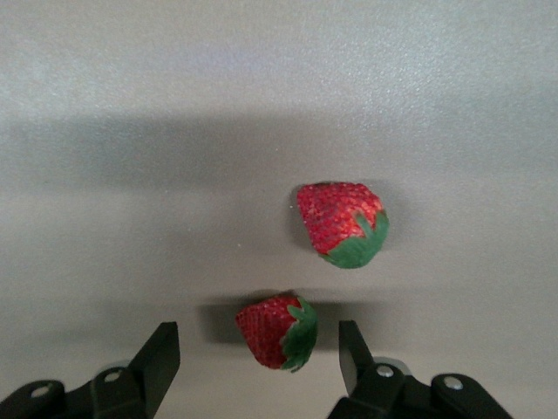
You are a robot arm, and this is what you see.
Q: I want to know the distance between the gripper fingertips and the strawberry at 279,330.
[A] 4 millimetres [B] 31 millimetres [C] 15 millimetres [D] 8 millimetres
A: B
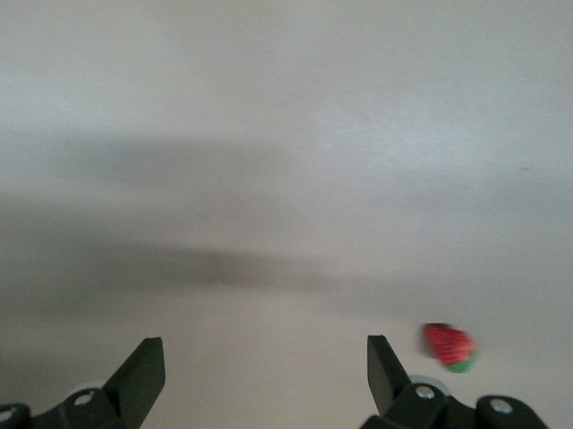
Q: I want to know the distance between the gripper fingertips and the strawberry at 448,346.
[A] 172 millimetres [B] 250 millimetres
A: A
